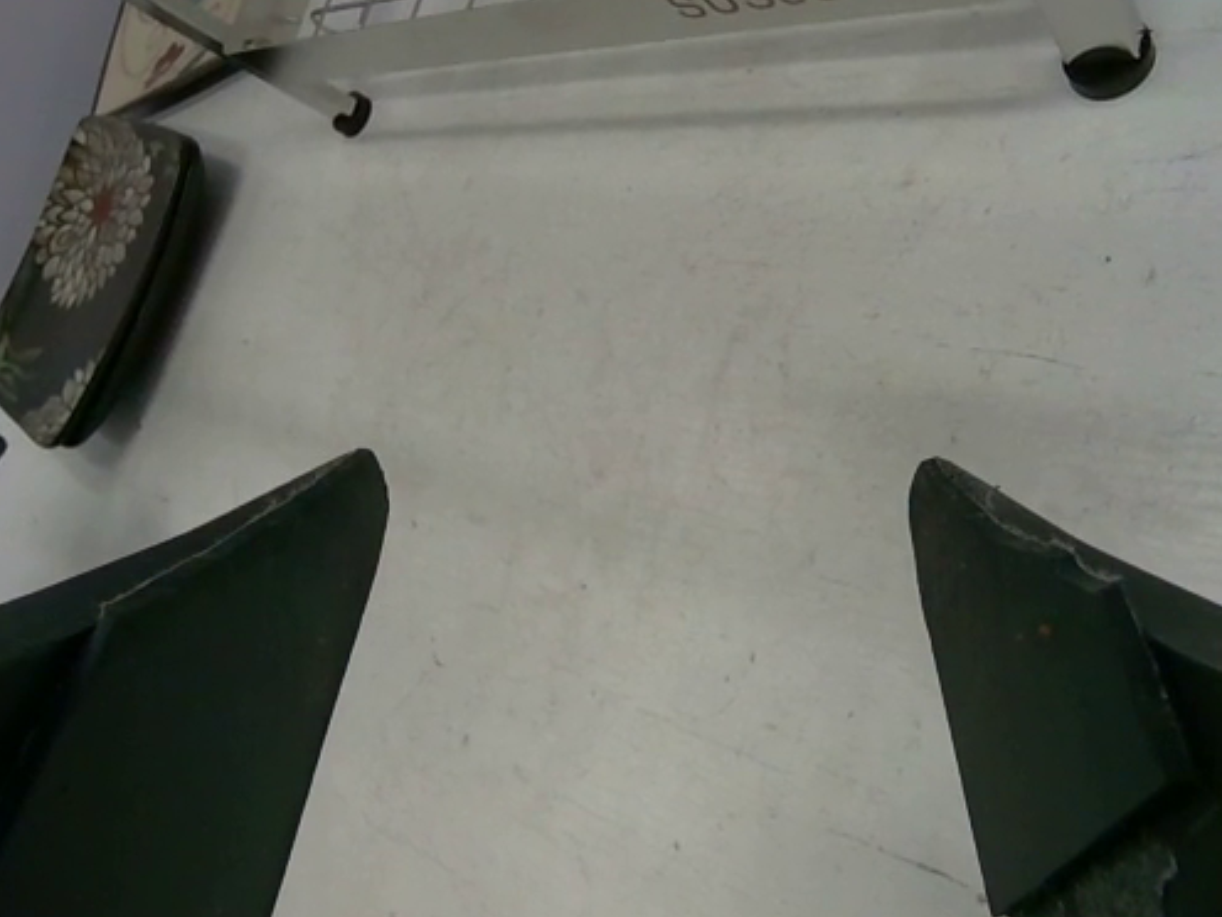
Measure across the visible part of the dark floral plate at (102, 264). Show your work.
True size ~ 19.5 cm
Edge pixels: (25, 432), (161, 128)
Apparent size = sqrt((161 - 25)**2 + (432 - 128)**2) = 333 px
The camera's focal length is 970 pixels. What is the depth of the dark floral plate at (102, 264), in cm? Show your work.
Depth = focal length * true size / apparent size = 970 * 19.5 / 333 = 56.8 cm
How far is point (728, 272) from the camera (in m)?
0.329
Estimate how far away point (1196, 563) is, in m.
0.222
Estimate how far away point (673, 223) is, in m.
0.350
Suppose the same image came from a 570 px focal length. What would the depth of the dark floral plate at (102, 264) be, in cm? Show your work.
Depth = focal length * true size / apparent size = 570 * 19.5 / 333 = 33.4 cm
